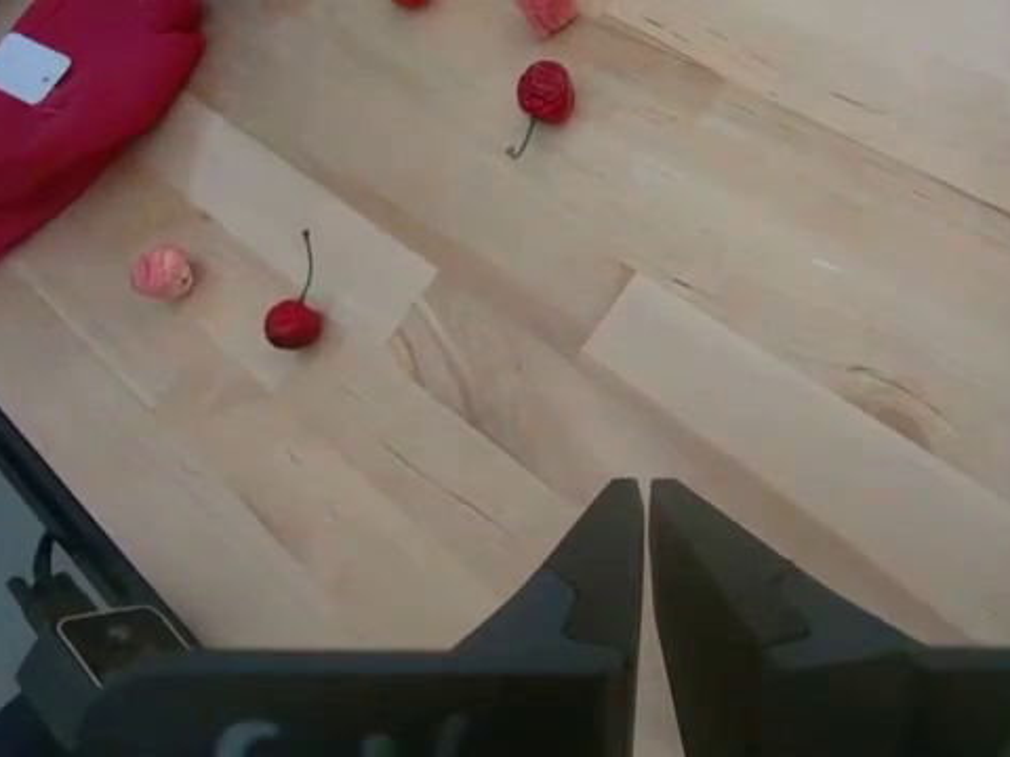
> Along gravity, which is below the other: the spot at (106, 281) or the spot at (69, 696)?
The spot at (106, 281).
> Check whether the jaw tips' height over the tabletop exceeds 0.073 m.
Yep.
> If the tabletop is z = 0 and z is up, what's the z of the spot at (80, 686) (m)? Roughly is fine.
Roughly 0.05 m.
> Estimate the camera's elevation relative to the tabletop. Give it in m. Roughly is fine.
Roughly 0.26 m.
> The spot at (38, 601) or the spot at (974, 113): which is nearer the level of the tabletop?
The spot at (974, 113).
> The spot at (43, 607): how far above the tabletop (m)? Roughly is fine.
Roughly 0.04 m.
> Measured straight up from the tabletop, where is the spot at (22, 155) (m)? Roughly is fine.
Roughly 0.04 m.
